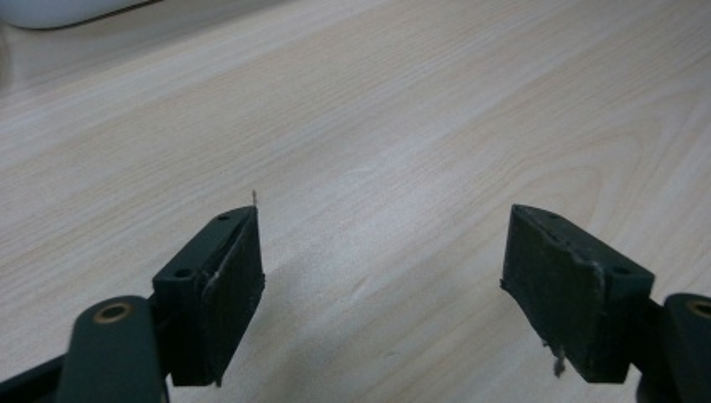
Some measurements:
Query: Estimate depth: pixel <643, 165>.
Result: About 0.148 m from the camera.
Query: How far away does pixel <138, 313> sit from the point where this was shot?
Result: 0.061 m or so.
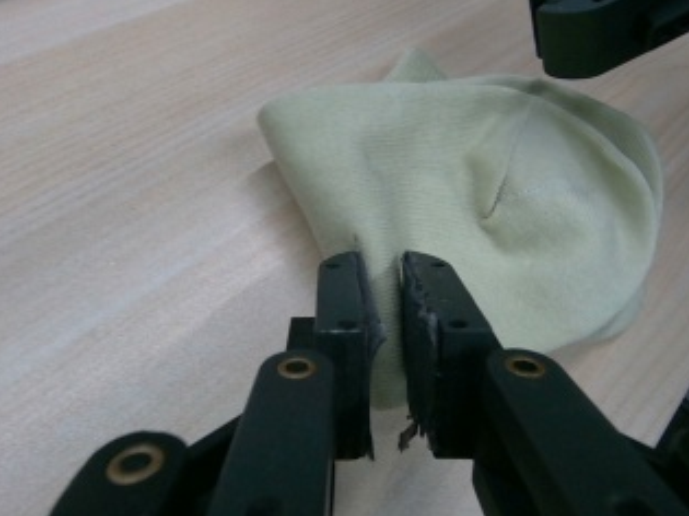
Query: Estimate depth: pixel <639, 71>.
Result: About 0.195 m from the camera.
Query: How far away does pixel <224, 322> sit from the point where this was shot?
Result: 0.111 m or so.
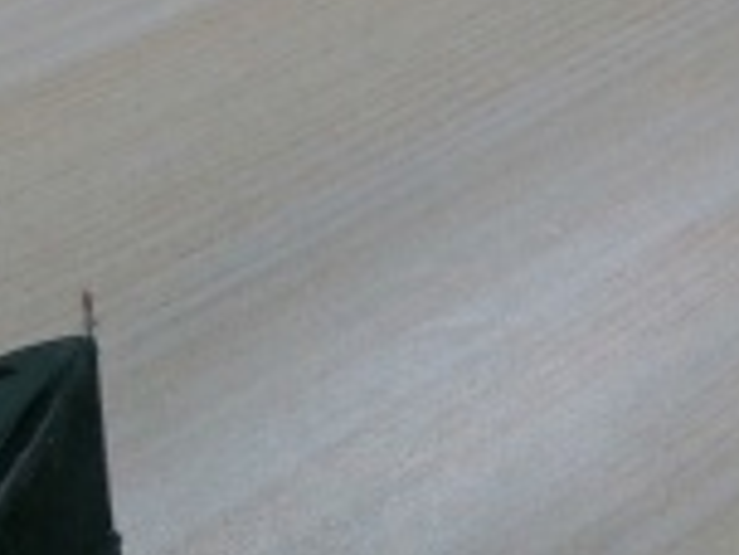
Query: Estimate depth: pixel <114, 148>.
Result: About 0.164 m from the camera.
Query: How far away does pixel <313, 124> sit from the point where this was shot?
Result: 0.169 m or so.
